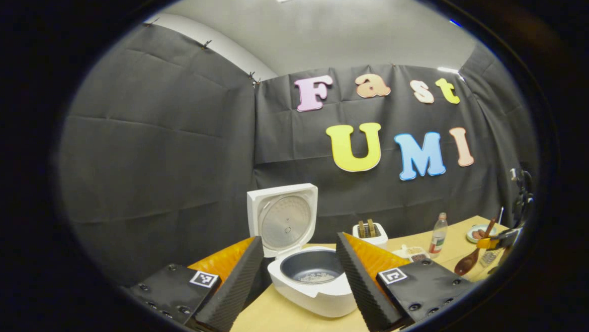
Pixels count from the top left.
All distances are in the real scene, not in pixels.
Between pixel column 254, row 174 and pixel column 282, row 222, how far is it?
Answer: Approximately 67.0 cm.
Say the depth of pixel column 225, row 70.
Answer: Approximately 87.6 cm.
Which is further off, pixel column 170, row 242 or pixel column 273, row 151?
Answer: Pixel column 273, row 151.
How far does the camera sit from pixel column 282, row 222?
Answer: Approximately 43.5 cm.
